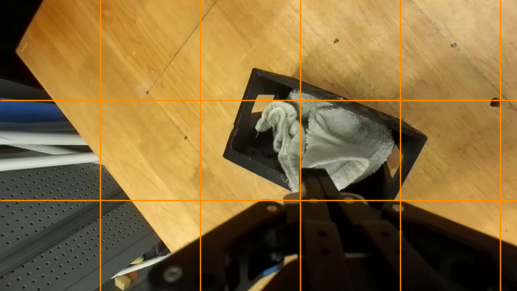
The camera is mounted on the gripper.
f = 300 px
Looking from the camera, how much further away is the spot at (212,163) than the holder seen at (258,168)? About 6.3 inches further away.
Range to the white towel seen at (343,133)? The depth is 9.4 inches.
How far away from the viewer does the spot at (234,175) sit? The camera is 15.7 inches from the spot at (234,175).
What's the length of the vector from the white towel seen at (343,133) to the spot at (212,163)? I get 8.5 inches.
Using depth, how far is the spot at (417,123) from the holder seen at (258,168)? Approximately 7.4 inches.
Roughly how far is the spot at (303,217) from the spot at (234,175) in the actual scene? 11.5 inches or so.
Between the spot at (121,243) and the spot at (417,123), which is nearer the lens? Should be the spot at (417,123).
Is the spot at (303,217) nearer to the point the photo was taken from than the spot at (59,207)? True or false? true
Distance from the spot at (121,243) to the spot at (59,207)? roughly 9.4 inches
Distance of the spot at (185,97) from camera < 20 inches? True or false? true
